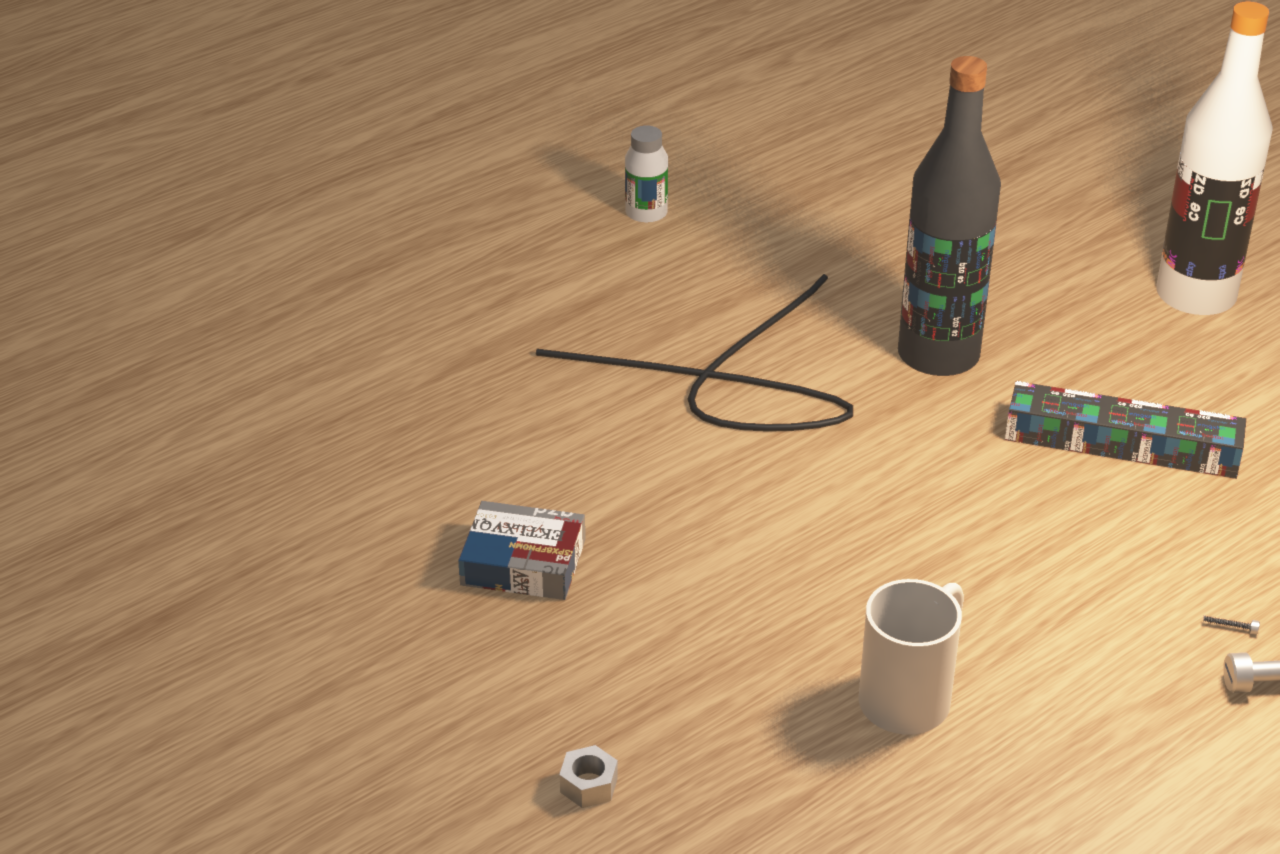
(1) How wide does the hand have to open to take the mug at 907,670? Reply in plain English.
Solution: Maybe 0.07 metres.
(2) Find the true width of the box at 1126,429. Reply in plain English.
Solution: Close to 0.05 metres.
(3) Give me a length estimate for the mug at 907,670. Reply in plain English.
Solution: 0.12 metres, roughly.
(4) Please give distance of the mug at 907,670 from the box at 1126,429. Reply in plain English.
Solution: Best guess: 0.39 metres.
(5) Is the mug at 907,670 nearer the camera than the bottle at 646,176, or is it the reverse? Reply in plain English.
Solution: I'd say the mug.
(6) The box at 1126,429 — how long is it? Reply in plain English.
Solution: Somewhere around 0.20 metres.
